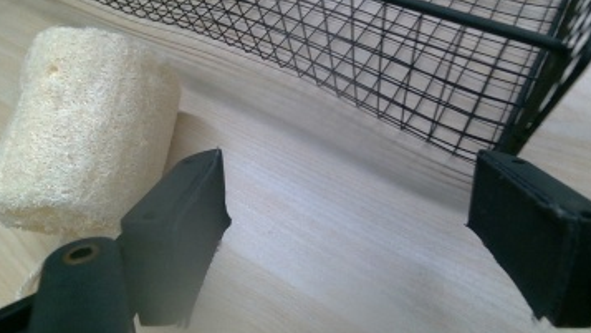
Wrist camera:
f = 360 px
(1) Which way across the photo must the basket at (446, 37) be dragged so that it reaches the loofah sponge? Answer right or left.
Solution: left
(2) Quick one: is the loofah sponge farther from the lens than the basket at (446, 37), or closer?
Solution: closer
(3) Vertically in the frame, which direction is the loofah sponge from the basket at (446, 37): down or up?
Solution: down
